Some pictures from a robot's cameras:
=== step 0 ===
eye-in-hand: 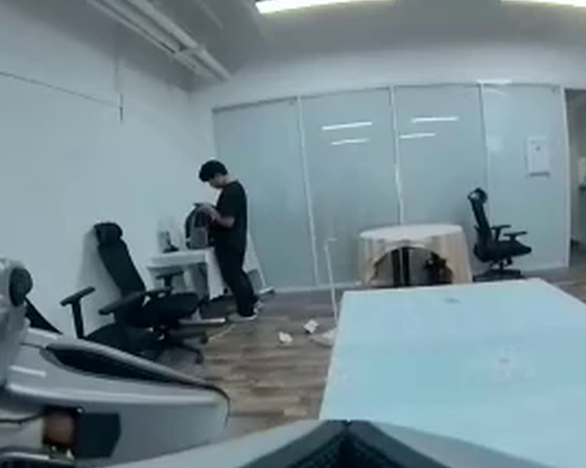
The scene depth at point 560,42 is 3.02 metres.
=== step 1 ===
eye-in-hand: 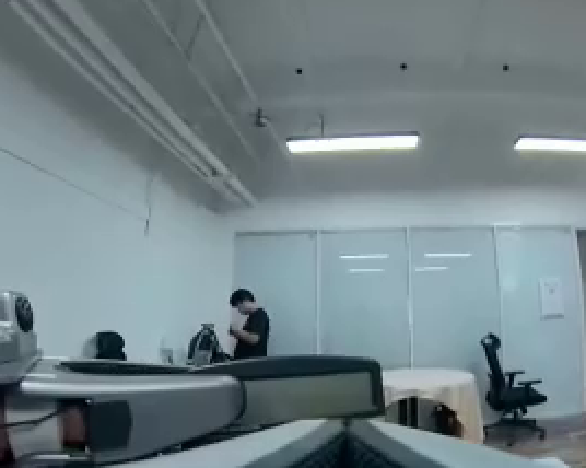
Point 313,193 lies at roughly 4.11 metres from the camera.
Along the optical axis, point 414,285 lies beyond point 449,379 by 1.05 metres.
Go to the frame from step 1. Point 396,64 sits 3.00 metres from the camera.
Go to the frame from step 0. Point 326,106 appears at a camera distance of 3.69 metres.
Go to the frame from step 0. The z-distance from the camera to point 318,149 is 3.76 metres.
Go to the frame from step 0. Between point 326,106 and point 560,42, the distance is 3.14 metres.
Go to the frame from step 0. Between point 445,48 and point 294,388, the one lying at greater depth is point 445,48.
